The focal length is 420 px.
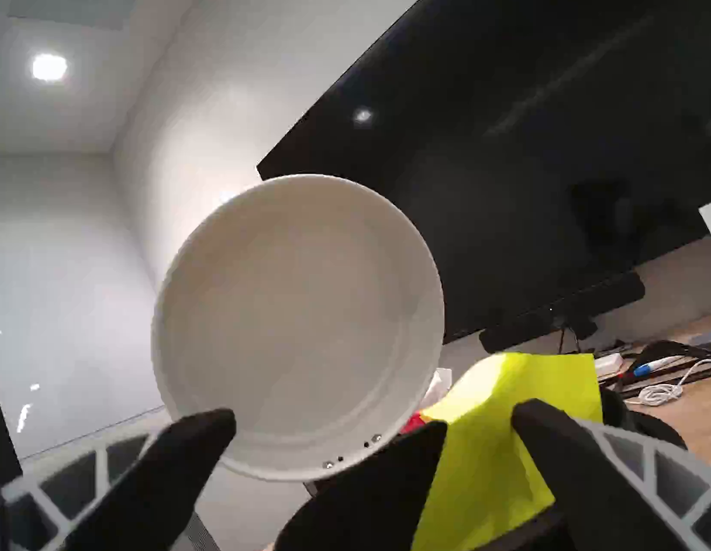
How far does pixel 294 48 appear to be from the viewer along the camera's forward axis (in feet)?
5.560

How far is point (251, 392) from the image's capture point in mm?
248

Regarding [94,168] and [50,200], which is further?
[94,168]

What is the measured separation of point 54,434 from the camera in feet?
6.518

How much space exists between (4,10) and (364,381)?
7.969 feet

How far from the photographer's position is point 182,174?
2.338 m

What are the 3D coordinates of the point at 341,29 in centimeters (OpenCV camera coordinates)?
(-5.7, -91.7, 153.6)

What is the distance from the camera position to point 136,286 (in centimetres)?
268.3

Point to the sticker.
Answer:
(495,465)

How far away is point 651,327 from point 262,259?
1188mm

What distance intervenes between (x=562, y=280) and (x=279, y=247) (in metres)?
1.015

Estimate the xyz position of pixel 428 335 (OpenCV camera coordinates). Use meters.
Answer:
(0.050, 0.040, 0.278)

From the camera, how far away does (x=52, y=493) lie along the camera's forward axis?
0.065m

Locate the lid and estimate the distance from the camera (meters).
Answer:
(297, 323), 0.260 meters

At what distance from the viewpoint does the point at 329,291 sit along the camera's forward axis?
0.266 m

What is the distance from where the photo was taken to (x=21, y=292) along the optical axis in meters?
2.175

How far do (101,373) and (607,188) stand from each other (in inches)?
101.62

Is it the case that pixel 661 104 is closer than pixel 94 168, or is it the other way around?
pixel 661 104

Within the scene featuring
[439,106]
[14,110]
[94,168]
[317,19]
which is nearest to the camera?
[439,106]
